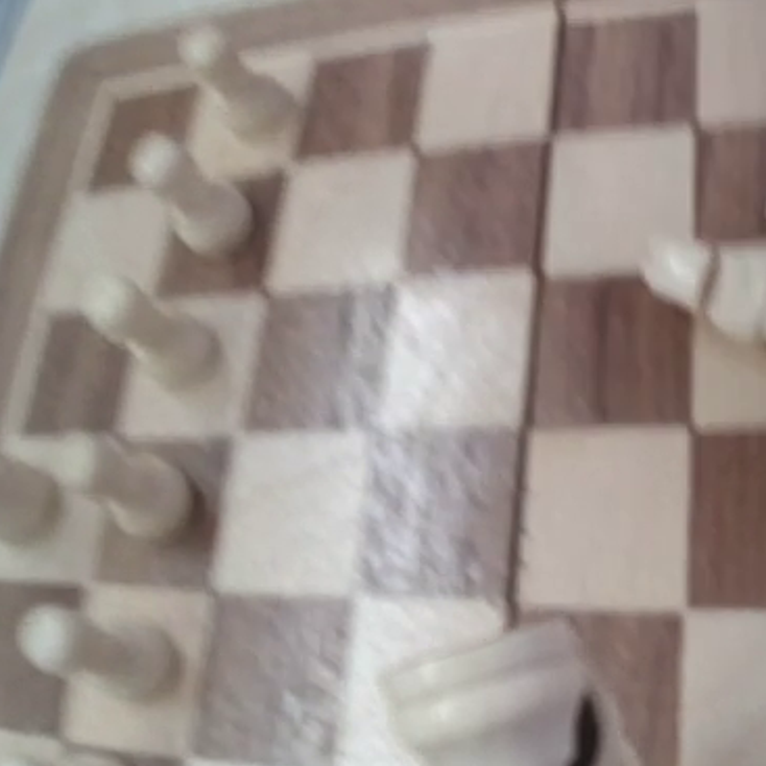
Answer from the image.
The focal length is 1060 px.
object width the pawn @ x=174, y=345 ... 0.5 inches.
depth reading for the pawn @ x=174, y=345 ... 8.0 inches.
